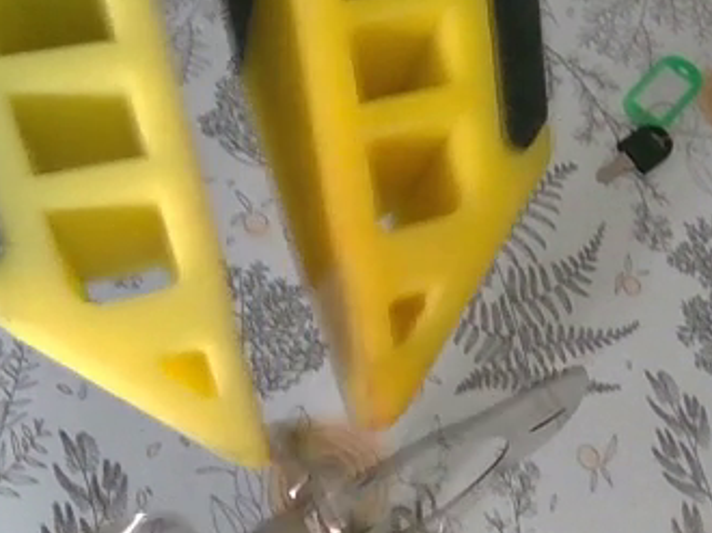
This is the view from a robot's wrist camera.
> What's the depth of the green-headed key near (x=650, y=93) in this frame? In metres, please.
approx. 0.368 metres
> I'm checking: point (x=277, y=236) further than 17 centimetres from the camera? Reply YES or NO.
YES
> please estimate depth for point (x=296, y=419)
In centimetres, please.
approx. 27.5 centimetres
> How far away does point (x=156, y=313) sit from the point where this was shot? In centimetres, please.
approx. 8.4 centimetres
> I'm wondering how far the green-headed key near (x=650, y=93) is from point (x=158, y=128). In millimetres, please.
approx. 327 millimetres
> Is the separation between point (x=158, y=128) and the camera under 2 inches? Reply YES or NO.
NO
